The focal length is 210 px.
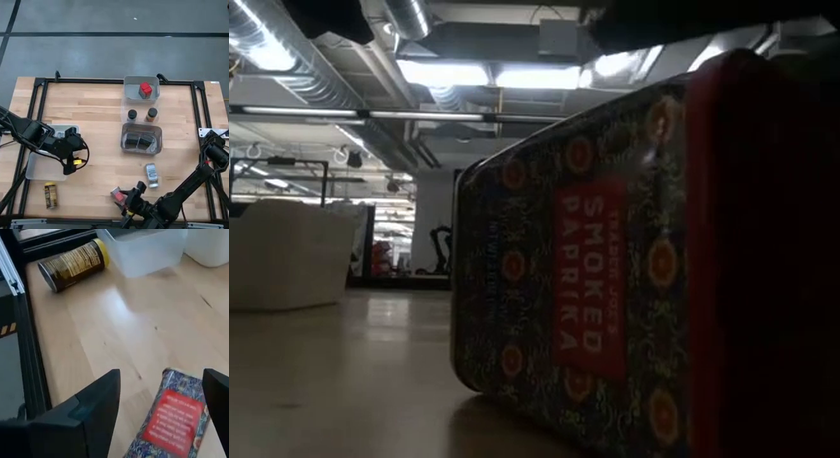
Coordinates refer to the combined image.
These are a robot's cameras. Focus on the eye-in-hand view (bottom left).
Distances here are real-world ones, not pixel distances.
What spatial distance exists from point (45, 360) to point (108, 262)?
0.669 feet

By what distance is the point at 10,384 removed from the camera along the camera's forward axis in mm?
1248

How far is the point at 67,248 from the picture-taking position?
45.6 cm

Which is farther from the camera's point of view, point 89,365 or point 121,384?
point 89,365

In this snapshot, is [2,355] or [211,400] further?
[2,355]

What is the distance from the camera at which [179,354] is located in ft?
0.777

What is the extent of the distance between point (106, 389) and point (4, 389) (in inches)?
52.13

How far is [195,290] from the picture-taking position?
0.304m

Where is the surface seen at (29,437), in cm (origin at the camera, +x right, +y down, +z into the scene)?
(-1.4, 1.6, 3.8)

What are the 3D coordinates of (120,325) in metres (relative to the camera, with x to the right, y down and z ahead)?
(0.010, -0.025, 0.287)

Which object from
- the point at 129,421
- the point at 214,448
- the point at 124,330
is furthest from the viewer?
the point at 124,330

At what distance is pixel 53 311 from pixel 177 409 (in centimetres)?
26.0

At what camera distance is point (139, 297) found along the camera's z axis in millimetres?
317

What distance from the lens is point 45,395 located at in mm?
238

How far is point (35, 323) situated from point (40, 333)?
2.5 cm

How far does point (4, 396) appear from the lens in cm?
120.7

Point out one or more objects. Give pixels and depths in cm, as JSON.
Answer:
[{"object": "red paprika tin", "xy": [169, 419], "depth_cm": 12.5}]

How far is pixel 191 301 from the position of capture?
29.1cm
